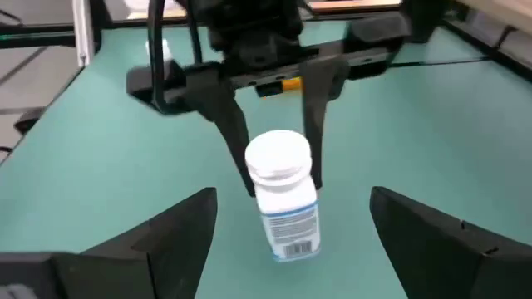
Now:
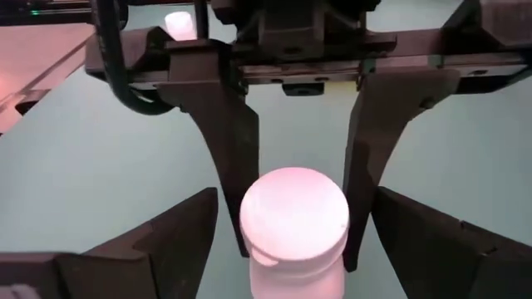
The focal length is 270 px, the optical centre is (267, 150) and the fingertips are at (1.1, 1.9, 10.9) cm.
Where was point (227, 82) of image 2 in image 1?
[224, 87]
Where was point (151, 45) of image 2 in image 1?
[172, 70]
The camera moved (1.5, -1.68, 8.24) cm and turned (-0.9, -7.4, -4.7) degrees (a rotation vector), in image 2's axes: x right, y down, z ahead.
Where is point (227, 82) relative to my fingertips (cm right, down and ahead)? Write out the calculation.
Match in image 1: (224, 87)
Lens distortion: small
Without the rotation = (224, 87) rotated by (0.9, 7.4, 4.7) degrees = (265, 81)
Disparity in x = 265 − 227 = 38 px
Pixels from centre = 265 − 267 = -2 px
Depth = (focal length × move right − pixels from centre × move ahead) ÷ disparity = (270 × 1.5 − (-2) × 8.24) ÷ 38 = (405 − (-16.48)) ÷ 38 = 421.48 ÷ 38 = 11.1 cm
Right of the camera = (x − centre x) × depth ÷ focal length = (227 − 267) × 11.1 ÷ 270 = -1.6 cm
Down from the camera = (y − centre y) × depth ÷ focal length = (82 − 150) × 11.1 ÷ 270 = -2.8 cm
Offset = (right, down, depth) − fingertips = (-1.6, -2.8, 11.1) − (1.1, 1.9, 10.9) = (-2.7, -4.7, 0.2) cm
Is that point where the fingertips would close? no
